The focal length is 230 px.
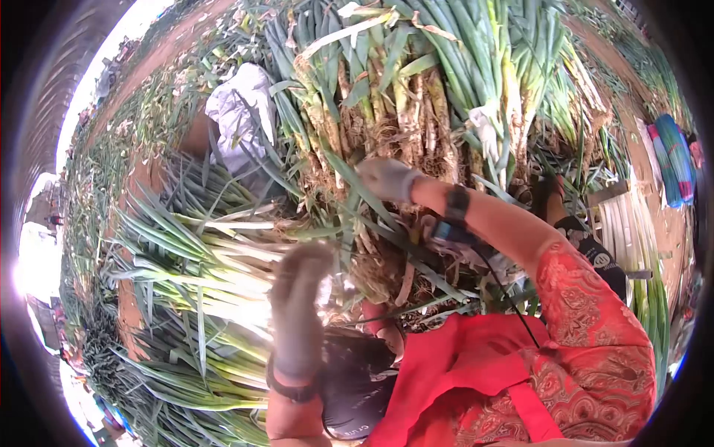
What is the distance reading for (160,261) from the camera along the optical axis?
0.543 m

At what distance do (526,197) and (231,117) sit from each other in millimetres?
1230

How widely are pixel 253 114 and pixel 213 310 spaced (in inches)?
31.01

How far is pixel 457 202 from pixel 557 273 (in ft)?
0.612

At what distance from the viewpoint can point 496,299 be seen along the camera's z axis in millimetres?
577

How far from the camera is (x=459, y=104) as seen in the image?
0.433 m

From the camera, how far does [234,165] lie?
32.46 inches

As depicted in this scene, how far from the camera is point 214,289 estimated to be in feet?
1.936

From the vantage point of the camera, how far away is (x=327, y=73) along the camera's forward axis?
0.541 metres

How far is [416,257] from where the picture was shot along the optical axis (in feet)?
2.032

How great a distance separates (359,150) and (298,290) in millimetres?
449

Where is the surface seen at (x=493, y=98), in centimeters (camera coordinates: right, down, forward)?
(30.3, -28.4, 41.2)

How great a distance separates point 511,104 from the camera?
44.9cm

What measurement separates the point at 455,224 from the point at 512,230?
9.3cm

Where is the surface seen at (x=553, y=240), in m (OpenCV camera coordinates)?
(0.273, 0.028, 0.240)

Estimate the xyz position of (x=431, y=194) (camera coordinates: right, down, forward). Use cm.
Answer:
(10.9, -4.1, 34.9)

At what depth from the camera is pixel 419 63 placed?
1.419ft

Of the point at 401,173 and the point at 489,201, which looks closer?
the point at 489,201

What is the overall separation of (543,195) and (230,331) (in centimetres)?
116.8
